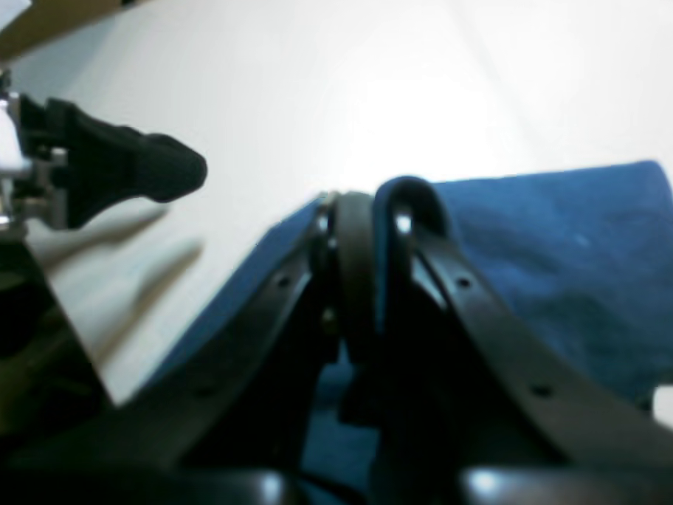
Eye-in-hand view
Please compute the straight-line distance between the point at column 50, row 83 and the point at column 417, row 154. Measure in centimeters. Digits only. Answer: 36.8
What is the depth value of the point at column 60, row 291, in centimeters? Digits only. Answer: 30.1
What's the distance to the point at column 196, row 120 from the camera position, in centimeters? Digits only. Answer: 37.1
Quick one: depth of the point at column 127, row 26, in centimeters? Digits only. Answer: 45.7
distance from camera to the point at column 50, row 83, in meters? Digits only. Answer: 0.421
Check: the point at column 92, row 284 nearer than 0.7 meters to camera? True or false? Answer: True.
